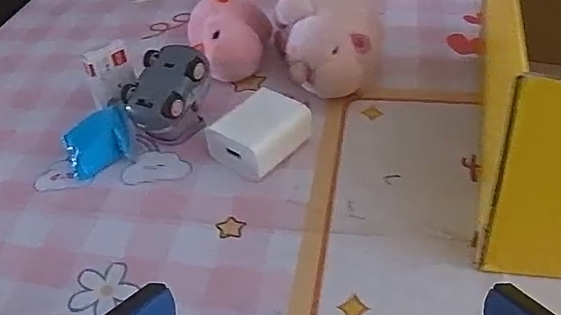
Query: Which way do you tap the white plug-in charger block at (x=269, y=124), right or left in this view, to close the gap between it and the grey toy car?
(1) right (2) left
Result: 2
Query: If the image were mirrored left-to-right, which side would the pale pink plush pig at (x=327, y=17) be on relative to the grey toy car, right or left?
(1) right (2) left
Result: 2
Query: Cutting a strip off one side of this photo to lose the round pink plush chick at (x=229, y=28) but keep the pale pink plush pig, which side should I cut, right or left?
(1) right (2) left
Result: 2
